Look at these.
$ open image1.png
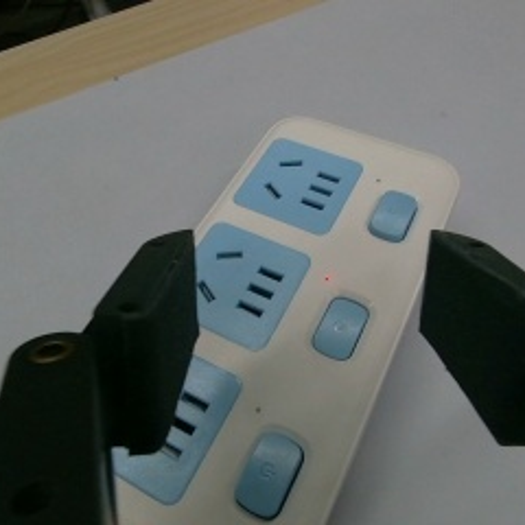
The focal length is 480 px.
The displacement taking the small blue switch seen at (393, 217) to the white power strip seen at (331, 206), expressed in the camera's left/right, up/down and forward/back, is 18 mm to the left, 4 mm up and 5 mm forward.
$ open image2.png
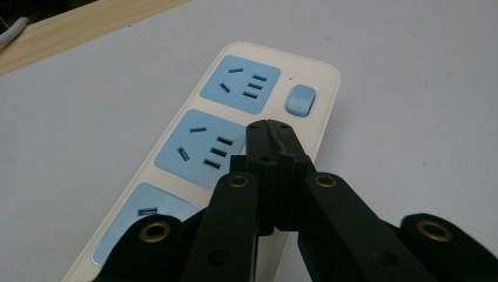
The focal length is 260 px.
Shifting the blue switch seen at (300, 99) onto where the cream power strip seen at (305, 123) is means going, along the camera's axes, 2 mm to the right, 12 mm down and 5 mm back.
